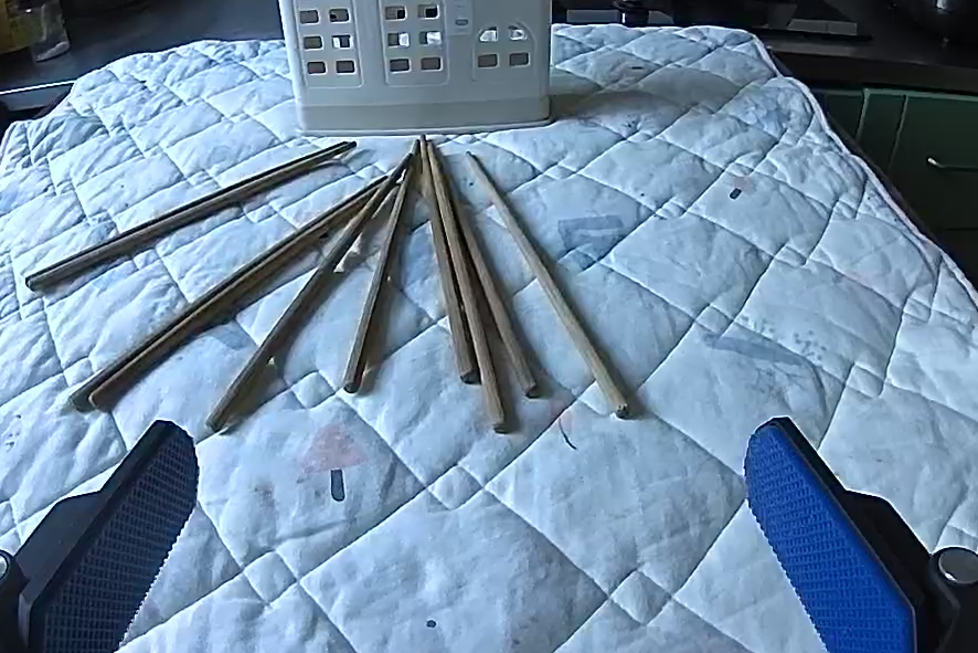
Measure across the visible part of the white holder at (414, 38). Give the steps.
Real span ~ 18.4 cm
Opposite edges: (289, 39), (549, 21)
Span in the image = sqrt((549 - 289)**2 + (39 - 21)**2) = 261 px
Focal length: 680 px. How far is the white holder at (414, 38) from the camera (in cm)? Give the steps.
Depth = focal length * real span / span in the image = 680 * 18.4 / 261 = 47.9 cm
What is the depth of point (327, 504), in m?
0.235
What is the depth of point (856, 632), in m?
0.066
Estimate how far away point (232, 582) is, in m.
0.207
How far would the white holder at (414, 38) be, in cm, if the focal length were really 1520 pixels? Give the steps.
Depth = focal length * real span / span in the image = 1520 * 18.4 / 261 = 107.2 cm
